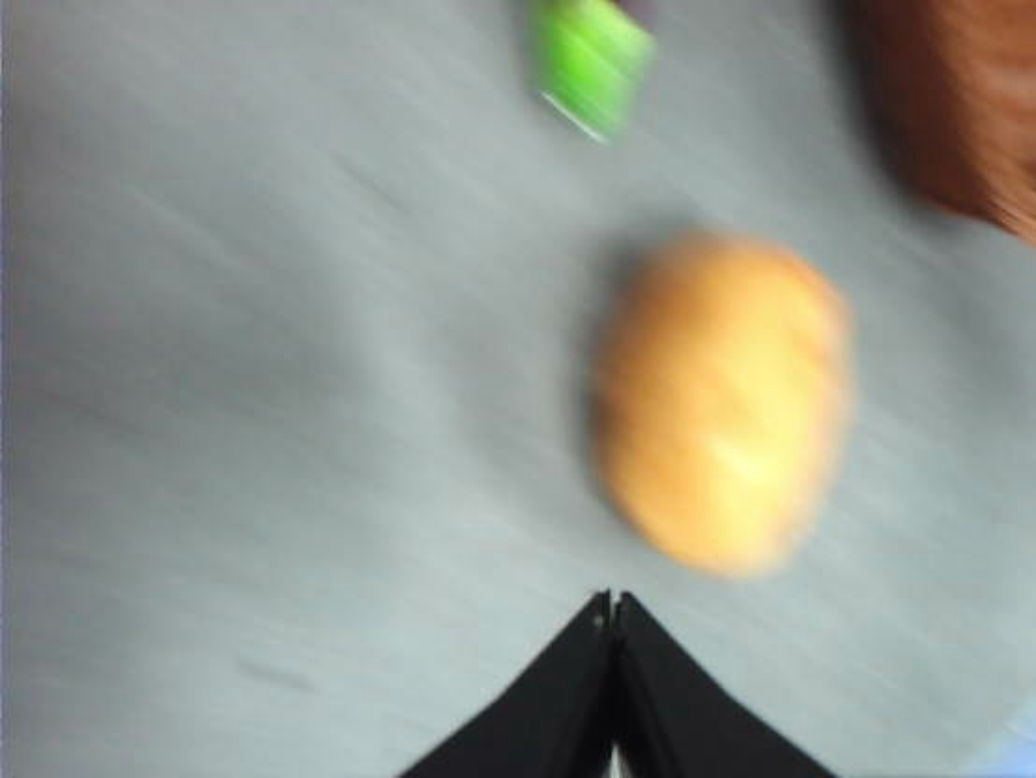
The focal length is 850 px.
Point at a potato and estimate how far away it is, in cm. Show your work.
Position in the image: (720, 378)
Endpoints: (684, 563), (753, 241)
Span in pixels = √((753 - 684)² + (563 - 241)²) = 329 px
Actual span ≈ 8.8 cm
Distance from the camera = focal length × actual span / span in pixels = 850 × 8.8 / 329 = 22.7 cm
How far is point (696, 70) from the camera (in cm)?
28.3
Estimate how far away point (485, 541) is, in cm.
22.4
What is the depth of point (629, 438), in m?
0.223
